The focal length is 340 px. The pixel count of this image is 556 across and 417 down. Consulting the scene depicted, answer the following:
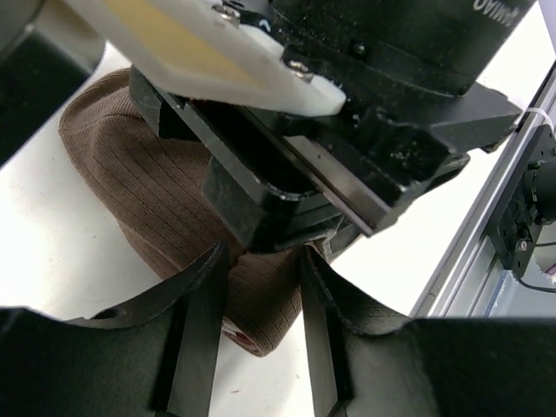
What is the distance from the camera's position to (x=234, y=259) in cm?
15.0

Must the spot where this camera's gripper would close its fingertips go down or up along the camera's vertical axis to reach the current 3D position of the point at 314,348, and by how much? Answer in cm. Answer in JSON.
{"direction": "down", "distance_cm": 1.8}

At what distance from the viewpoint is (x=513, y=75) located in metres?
0.393

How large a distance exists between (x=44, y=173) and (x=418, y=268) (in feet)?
0.799

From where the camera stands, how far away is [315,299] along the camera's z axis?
8.9 cm

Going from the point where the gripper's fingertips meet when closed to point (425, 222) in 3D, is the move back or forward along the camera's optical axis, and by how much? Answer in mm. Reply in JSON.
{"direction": "forward", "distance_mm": 119}

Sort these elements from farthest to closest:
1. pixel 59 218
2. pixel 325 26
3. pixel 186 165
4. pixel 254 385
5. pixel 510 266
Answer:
1. pixel 510 266
2. pixel 254 385
3. pixel 186 165
4. pixel 59 218
5. pixel 325 26

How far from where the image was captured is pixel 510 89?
0.384 meters

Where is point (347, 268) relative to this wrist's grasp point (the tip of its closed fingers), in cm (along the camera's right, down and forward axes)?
(5.1, 1.9, 6.7)

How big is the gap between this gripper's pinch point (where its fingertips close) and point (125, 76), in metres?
0.099

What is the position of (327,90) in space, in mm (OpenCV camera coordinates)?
(8, -19, 54)

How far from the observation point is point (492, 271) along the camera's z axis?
0.320 m

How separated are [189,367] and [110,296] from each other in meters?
0.072

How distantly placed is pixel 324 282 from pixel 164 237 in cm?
7.6

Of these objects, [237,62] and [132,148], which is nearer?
[237,62]

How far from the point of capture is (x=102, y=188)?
0.135m

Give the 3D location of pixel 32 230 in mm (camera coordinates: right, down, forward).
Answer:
(-93, 8, 128)

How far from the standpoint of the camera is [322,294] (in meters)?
0.090

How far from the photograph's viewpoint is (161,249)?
142 millimetres

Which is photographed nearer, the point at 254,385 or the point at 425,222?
the point at 254,385

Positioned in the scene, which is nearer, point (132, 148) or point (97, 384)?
point (97, 384)

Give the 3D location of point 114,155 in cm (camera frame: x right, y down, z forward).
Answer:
(-6.5, -2.2, 13.4)

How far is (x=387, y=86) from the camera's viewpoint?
6.0cm

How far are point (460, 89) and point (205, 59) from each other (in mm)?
62

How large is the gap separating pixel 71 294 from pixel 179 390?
0.082m

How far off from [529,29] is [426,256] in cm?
37.5

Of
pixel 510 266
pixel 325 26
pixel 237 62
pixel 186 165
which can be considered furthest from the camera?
pixel 510 266
